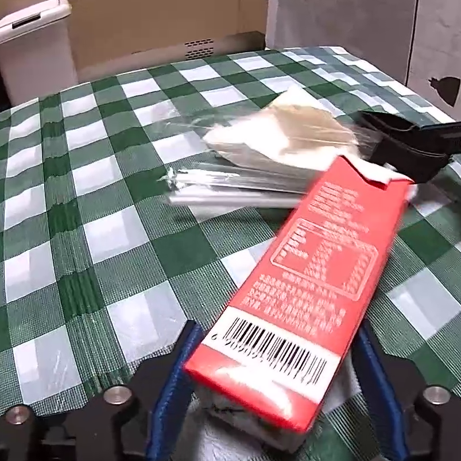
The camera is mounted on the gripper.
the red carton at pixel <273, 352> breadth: 36 millimetres
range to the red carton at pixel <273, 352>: 92 millimetres
